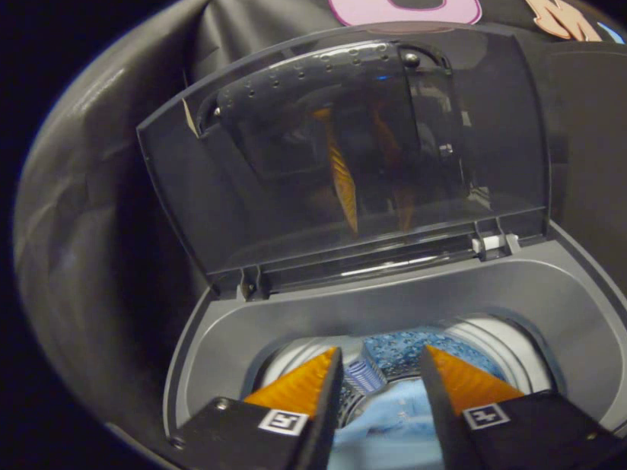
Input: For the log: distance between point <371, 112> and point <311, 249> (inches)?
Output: 5.7
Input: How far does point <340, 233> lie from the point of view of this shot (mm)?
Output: 220
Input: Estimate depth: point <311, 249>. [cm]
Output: 23.3
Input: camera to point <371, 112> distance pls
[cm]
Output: 15.6
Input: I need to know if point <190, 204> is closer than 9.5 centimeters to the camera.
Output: no
